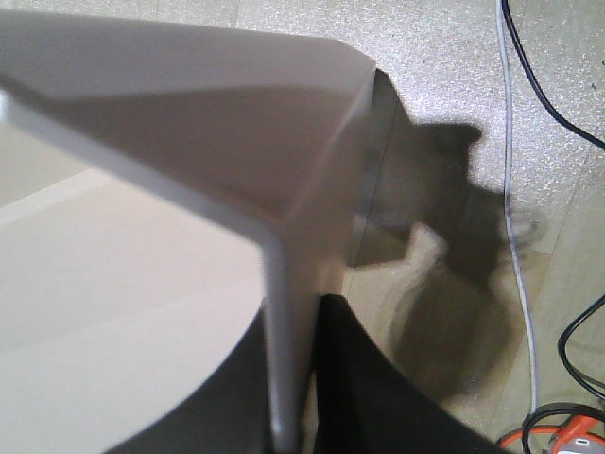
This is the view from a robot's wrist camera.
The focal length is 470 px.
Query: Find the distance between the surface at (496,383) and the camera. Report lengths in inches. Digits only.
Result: 27
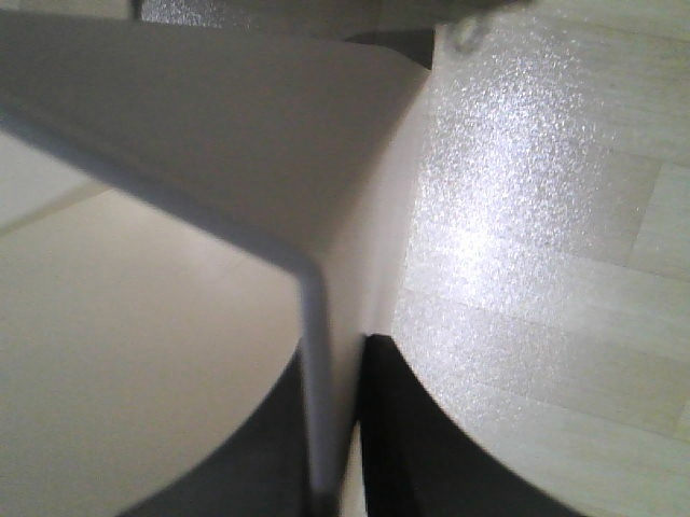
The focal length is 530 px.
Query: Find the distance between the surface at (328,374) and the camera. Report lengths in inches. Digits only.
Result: 3
